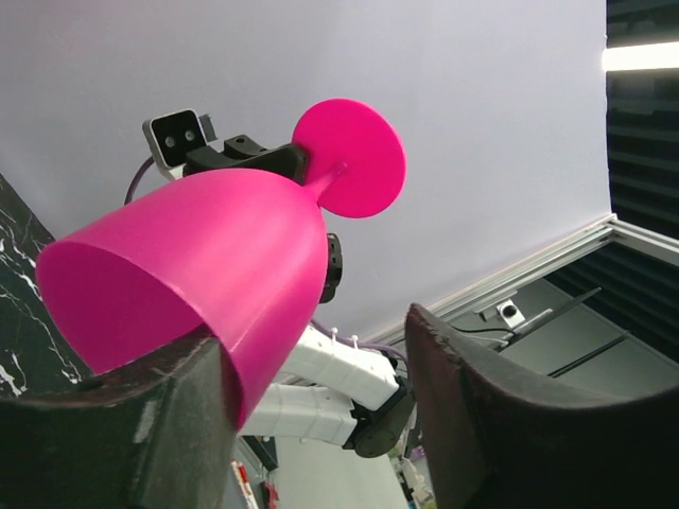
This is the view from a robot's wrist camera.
Would you say the spot at (64, 365) lies more than 37 cm from where the camera is? (Y/N)
Y
Which is the far one, the spot at (639, 382) or the spot at (447, 281)? Answer in a sentence.
Between the spot at (639, 382) and the spot at (447, 281), the object deeper in the scene is the spot at (639, 382).
distance from camera to the spot at (327, 143)? Answer in a sentence.
The spot at (327, 143) lies at roughly 25.3 cm from the camera.
For this image, determine the depth of the spot at (324, 375). Answer in a sentence.
The estimated depth of the spot at (324, 375) from the camera is 48.4 cm.
distance from camera to the spot at (246, 375)? Answer in a sentence.
In camera coordinates, the spot at (246, 375) has a depth of 12.2 cm.
Guess how far the spot at (50, 383) is from the lens. Answer in a sentence.
The spot at (50, 383) appears at a camera distance of 46.6 cm.
